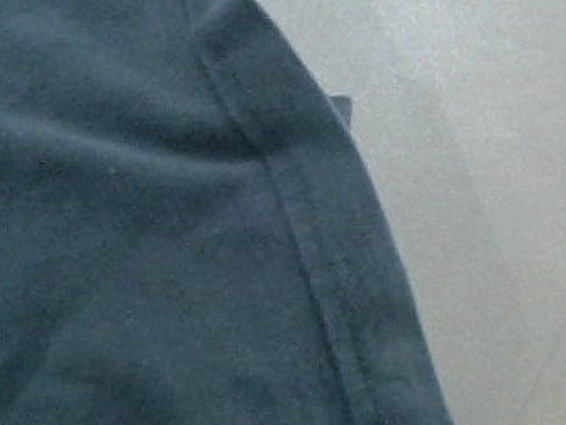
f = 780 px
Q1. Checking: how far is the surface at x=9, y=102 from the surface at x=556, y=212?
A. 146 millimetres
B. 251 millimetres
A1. A. 146 millimetres

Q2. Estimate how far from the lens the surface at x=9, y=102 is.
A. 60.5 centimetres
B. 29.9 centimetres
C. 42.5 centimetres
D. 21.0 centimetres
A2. D. 21.0 centimetres

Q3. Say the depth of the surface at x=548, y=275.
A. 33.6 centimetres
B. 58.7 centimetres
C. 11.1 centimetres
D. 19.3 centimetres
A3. D. 19.3 centimetres

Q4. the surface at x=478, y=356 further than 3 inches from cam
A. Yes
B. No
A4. A. Yes

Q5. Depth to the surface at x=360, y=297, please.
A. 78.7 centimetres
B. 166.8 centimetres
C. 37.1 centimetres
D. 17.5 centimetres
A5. D. 17.5 centimetres

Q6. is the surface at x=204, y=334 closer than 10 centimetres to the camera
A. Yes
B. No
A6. B. No

